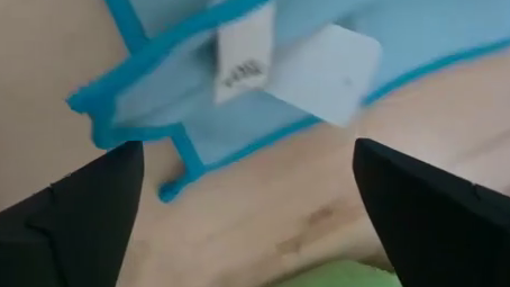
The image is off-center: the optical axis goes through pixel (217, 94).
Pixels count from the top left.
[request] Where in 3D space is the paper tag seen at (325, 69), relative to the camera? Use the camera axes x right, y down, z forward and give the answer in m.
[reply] [0.042, -0.010, 0.141]
